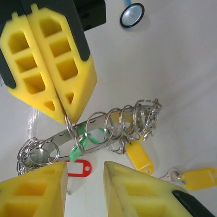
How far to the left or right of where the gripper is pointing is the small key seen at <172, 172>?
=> 4.4 inches to the right
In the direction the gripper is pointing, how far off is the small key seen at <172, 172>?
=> 3.9 inches
